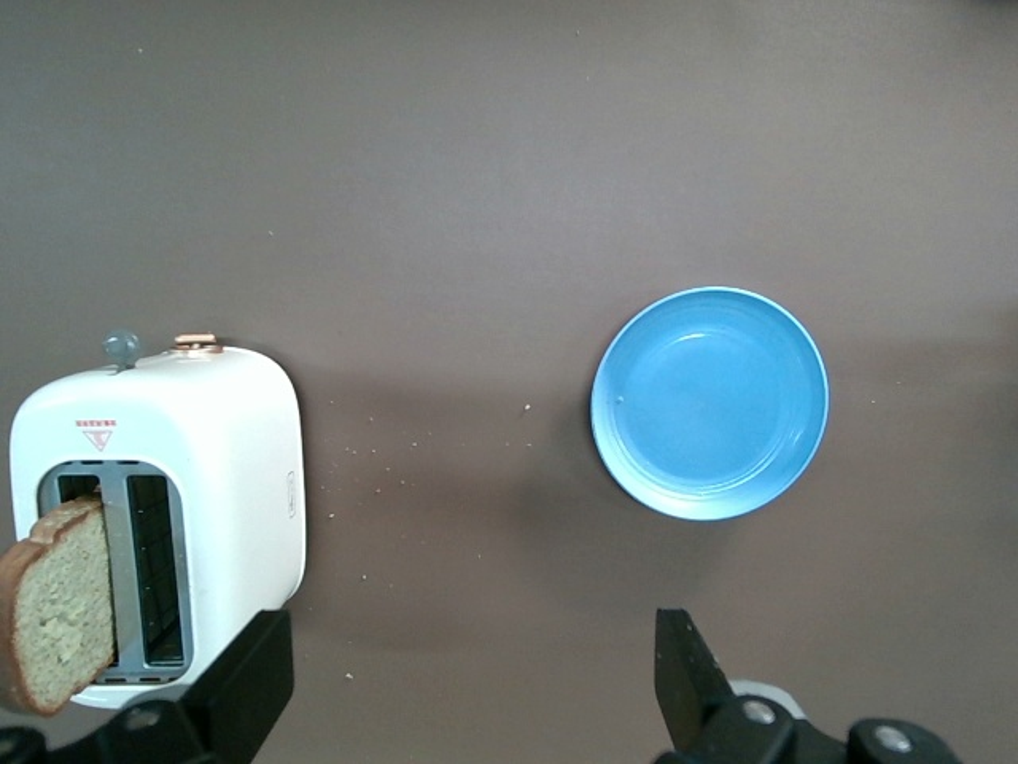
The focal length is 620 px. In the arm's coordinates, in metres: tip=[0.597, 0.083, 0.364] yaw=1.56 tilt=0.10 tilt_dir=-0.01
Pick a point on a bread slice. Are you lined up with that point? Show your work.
Bread slice: pixel (61, 605)
Where the gripper would land: (502, 379)
Error right in the picture ≈ -0.250 m
Error up in the picture ≈ -0.089 m
Picture right, in the arm's axes = (cos(yaw), sin(yaw)) = (cos(1.56), sin(1.56)) = (0.011, 1.000)
Picture up, in the arm's axes = (-sin(yaw), cos(yaw)) = (-1.000, 0.011)
Move = error right × picture right + error up × picture up = -0.250 × (0.011, 1.000) + (-0.089) × (-1.000, 0.011) = (0.086, -0.251) m
Target = tip + move = (0.597, 0.083) + (0.086, -0.251) = (0.683, -0.168) m
Length of the move = √(0.086² + (-0.251)²) = 0.265 m
Lined up (within 0.02 m)? 0.265 ≥ 0.02, so no
